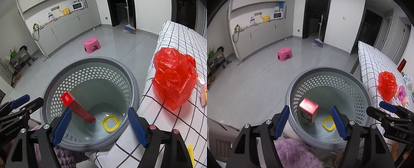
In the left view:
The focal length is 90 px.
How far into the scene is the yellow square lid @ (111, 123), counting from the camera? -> Depth: 37.7 centimetres.
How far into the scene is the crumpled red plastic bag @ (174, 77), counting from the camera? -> Depth: 8.5 centimetres.
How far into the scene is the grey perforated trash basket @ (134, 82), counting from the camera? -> Depth: 18.5 centimetres.
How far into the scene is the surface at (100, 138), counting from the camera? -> Depth: 34.2 centimetres.
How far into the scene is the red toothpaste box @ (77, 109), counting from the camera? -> Depth: 28.5 centimetres.
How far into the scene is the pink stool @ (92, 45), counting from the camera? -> Depth: 151.1 centimetres.
